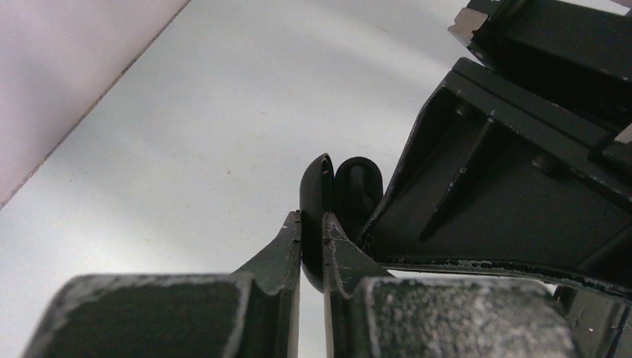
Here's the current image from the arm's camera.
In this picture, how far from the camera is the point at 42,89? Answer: 429 mm
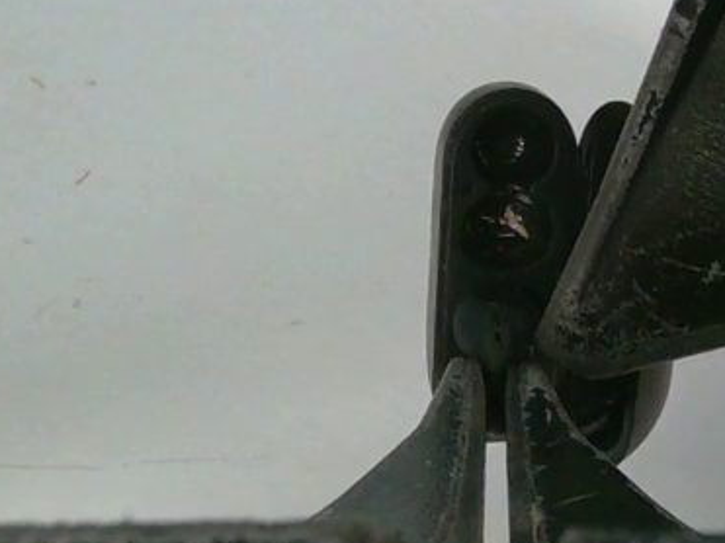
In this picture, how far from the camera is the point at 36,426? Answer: 359 mm
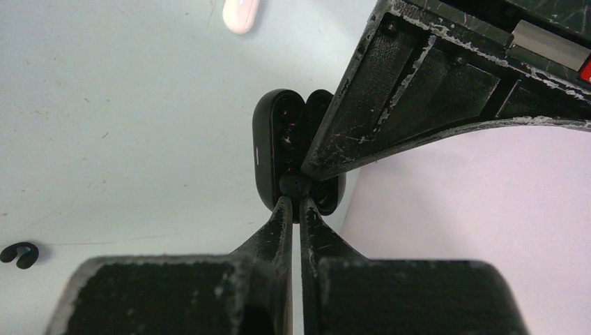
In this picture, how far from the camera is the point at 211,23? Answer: 356 mm
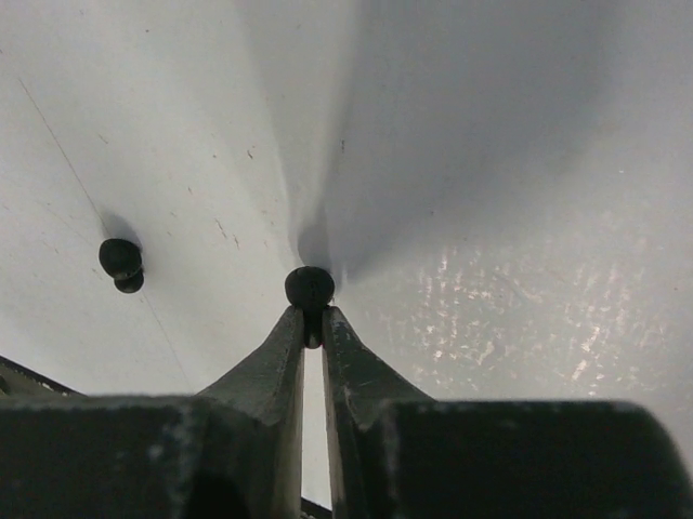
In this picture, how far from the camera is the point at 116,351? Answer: 288 mm
